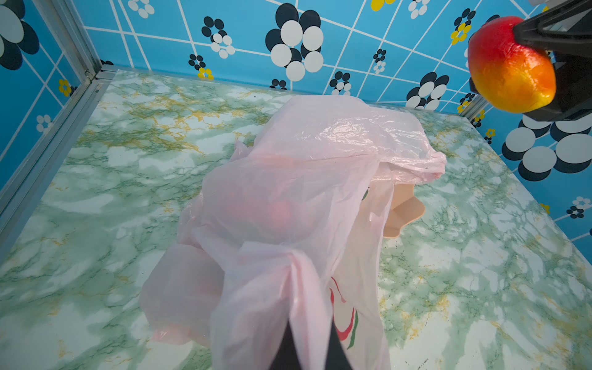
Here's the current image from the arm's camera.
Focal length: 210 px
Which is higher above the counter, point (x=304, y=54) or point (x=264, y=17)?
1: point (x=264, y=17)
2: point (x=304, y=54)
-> 1
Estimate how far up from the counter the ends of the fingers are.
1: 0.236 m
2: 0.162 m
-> 1
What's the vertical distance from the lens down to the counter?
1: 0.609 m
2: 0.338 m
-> 2
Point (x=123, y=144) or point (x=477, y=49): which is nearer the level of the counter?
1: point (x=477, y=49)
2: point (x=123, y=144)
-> 2
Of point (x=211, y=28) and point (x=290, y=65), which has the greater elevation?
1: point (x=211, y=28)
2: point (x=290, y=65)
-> 1
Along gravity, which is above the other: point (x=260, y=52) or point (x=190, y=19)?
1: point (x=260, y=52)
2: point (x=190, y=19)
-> 2
